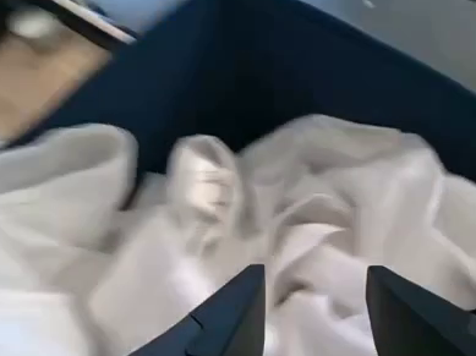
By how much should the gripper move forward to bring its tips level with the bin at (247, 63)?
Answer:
0.245m
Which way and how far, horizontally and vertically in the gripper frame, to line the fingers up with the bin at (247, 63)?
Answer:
Left by 0.037m, then up by 0.057m
